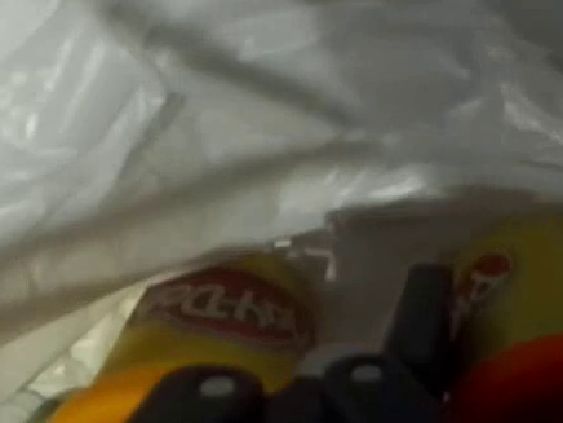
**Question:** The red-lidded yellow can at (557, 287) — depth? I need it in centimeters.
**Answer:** 14.6 cm.

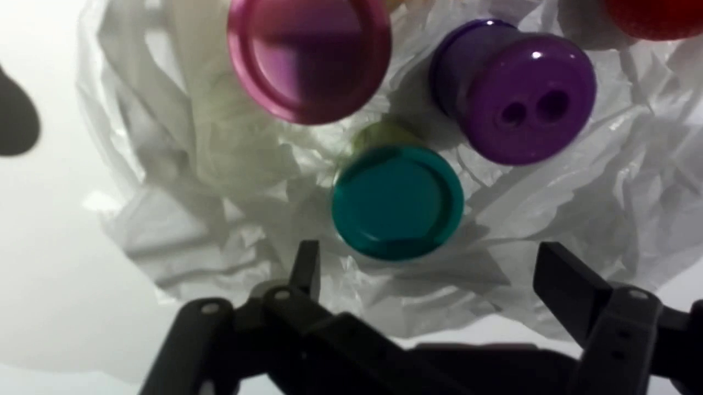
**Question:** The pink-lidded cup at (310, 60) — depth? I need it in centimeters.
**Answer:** 12.5 cm.

